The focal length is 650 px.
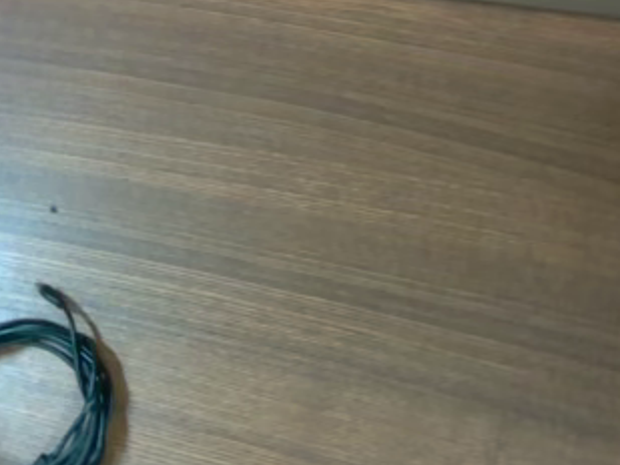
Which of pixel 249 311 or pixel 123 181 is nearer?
pixel 249 311

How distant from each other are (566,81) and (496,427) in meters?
0.24

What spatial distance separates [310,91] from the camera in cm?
46.9

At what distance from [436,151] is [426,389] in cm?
16.0

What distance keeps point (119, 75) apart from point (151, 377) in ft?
0.74

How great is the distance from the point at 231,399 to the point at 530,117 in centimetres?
27.4

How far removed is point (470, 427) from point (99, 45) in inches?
14.72

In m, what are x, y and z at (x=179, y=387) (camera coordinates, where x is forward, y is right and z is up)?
(0.400, -0.083, -0.098)

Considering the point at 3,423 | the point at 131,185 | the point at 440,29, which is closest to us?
the point at 3,423

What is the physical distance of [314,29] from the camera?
19.14 inches

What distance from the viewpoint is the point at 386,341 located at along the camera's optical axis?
16.08 inches

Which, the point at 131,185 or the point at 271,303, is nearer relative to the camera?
the point at 271,303

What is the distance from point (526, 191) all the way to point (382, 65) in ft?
0.44

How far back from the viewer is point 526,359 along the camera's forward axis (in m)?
0.40

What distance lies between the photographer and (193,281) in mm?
423

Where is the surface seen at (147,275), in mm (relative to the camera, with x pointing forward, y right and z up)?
(425, -109, -29)

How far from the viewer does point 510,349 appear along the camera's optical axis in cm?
40.6

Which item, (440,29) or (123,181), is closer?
(123,181)

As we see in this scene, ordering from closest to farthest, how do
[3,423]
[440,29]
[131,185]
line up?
[3,423] < [131,185] < [440,29]

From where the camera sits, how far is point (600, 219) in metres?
0.43

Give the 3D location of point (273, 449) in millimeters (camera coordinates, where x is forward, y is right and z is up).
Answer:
(386, -22, -132)

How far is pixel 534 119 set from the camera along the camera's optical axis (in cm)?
45.8

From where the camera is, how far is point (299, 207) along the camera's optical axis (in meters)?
0.44
